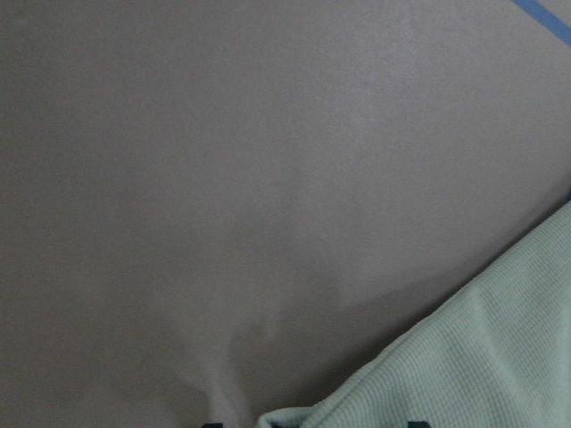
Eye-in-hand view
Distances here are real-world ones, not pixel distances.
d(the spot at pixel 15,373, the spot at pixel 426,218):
17.4 cm
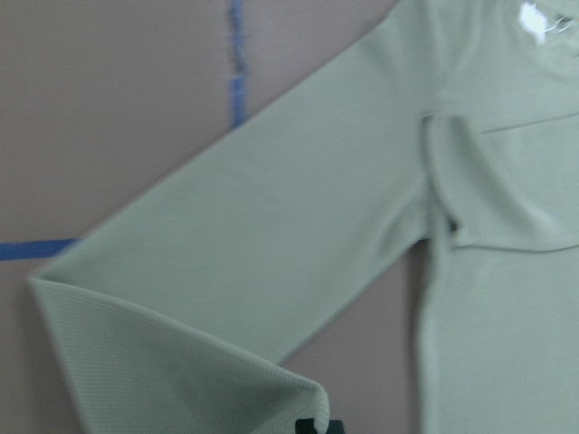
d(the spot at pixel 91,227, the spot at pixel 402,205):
24.6 cm
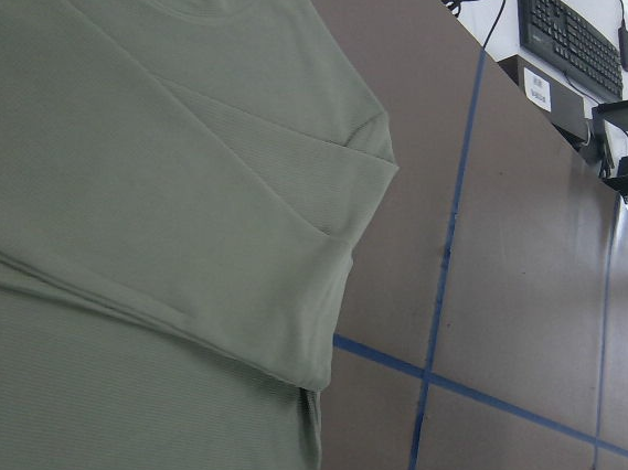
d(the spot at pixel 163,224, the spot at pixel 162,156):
4.6 cm
